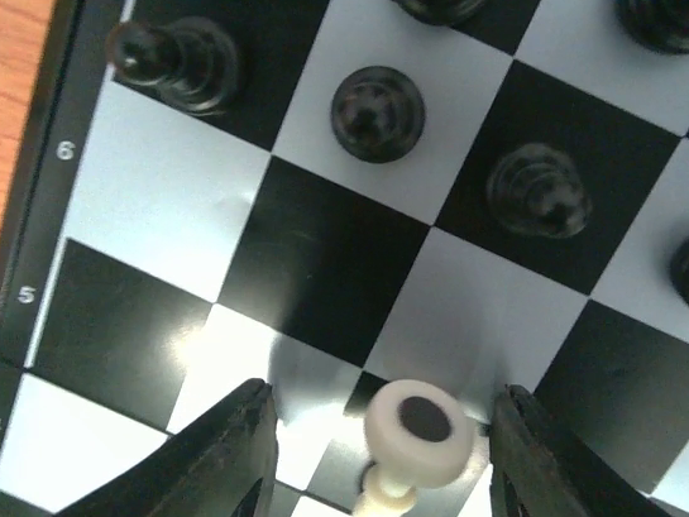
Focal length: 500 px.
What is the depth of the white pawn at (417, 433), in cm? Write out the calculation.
True span ≈ 2.3 cm
Endpoints: (409, 509), (424, 383)
Apparent span = √((424 − 409)² + (509 − 383)²) = 127 px
Depth = focal length × true span / apparent span = 500 × 2.3 / 127 = 9.1 cm
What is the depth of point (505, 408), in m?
0.086
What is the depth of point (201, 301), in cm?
9.6
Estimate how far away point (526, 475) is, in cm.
7.3
